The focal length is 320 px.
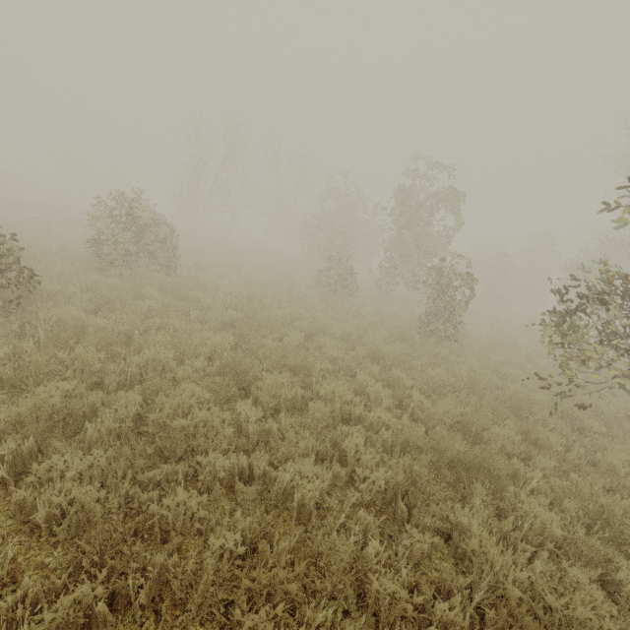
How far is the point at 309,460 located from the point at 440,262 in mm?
8892

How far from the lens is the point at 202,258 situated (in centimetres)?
1565

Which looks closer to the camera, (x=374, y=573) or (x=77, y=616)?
(x=77, y=616)

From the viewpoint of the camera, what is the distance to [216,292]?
11.9 metres

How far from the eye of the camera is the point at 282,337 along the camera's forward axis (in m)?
8.24

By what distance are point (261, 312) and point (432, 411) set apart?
5.39m

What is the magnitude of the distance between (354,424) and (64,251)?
454 inches

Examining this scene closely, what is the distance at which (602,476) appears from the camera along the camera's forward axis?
16.3 feet

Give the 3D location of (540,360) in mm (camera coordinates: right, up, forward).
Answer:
(7996, -1620, 11148)

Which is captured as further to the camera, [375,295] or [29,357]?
[375,295]

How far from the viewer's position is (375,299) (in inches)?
673

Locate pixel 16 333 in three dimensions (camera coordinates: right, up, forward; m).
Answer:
(-5.52, -0.34, 5.82)

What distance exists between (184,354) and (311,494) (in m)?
3.74

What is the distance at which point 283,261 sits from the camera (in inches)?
921

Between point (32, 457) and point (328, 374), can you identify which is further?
point (328, 374)

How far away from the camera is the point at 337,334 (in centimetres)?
923

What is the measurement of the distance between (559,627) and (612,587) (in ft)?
4.47

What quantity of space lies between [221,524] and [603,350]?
6.05 m

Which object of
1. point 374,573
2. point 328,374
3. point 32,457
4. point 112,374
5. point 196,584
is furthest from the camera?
point 328,374

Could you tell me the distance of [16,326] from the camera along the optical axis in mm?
5773

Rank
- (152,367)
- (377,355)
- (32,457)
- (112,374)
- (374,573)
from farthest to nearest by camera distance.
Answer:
(377,355) > (152,367) > (112,374) > (32,457) > (374,573)

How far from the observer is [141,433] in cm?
427

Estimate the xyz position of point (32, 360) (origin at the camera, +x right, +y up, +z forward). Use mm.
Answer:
(-3948, -641, 4410)
